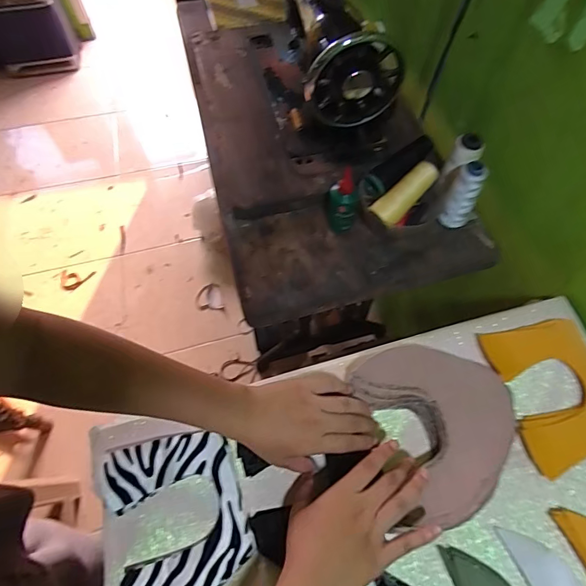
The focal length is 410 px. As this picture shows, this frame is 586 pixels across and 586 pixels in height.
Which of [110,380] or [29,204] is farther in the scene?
[29,204]

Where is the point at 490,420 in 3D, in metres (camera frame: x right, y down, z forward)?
(0.218, 0.134, 0.470)

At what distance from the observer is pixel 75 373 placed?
14.04 inches

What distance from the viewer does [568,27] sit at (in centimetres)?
42.6

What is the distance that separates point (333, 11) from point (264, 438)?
1.824ft

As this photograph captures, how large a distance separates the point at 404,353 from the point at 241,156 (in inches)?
16.19

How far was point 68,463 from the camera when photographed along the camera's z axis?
116.8cm

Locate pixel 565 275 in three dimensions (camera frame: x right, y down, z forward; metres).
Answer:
(0.371, -0.029, 0.551)

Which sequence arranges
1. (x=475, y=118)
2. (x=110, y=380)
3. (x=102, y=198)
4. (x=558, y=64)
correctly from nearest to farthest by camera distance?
(x=110, y=380) < (x=558, y=64) < (x=475, y=118) < (x=102, y=198)

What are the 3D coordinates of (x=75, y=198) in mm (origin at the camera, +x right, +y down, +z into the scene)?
(-818, -371, 1551)

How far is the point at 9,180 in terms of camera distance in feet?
5.42

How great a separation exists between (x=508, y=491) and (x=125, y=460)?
404 mm

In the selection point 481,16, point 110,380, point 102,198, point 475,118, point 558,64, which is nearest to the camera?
point 110,380

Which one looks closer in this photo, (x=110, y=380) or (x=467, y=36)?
(x=110, y=380)

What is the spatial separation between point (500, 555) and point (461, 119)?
0.60 metres

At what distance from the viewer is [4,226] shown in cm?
151.5

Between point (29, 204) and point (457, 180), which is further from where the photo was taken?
point (29, 204)

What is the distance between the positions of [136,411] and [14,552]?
11.6cm

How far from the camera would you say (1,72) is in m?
1.85

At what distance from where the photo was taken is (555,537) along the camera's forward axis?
44.1 centimetres

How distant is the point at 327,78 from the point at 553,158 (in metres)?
0.32

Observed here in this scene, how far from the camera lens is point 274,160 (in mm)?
662

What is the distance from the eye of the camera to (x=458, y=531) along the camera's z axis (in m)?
0.45
